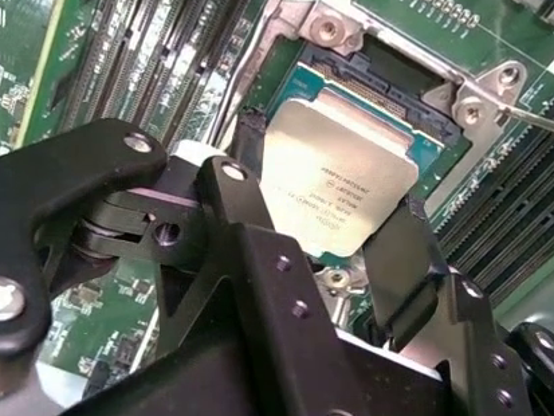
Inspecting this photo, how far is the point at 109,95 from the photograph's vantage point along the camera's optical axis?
149 mm

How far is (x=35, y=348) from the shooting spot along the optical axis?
6.2 cm

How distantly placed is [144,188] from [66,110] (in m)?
0.062

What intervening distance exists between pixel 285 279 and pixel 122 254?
1.55 inches

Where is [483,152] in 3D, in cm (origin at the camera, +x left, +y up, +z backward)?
(-6.1, 1.6, -15.7)

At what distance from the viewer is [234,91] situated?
0.489ft

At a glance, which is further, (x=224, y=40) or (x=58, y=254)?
(x=224, y=40)

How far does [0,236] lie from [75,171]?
0.074ft

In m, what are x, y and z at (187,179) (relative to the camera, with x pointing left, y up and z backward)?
(0.020, 0.006, -0.116)

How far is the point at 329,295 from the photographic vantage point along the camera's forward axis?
0.189m

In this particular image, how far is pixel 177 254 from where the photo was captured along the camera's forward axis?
11.1cm

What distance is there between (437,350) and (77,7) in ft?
0.349

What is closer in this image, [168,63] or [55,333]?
[168,63]

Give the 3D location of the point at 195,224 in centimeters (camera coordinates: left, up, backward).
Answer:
(1.7, -0.3, -10.9)

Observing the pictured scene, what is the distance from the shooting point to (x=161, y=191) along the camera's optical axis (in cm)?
10.8

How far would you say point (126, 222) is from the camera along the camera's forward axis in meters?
0.104

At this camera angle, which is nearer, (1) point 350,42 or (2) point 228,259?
(2) point 228,259

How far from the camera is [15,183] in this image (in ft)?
0.267

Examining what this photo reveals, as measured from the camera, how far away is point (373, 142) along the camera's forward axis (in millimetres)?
143

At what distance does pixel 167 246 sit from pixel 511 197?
0.112 metres

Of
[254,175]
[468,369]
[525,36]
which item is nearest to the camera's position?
[468,369]

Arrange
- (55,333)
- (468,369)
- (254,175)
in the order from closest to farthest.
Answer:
(468,369)
(254,175)
(55,333)

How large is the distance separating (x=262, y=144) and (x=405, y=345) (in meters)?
0.060
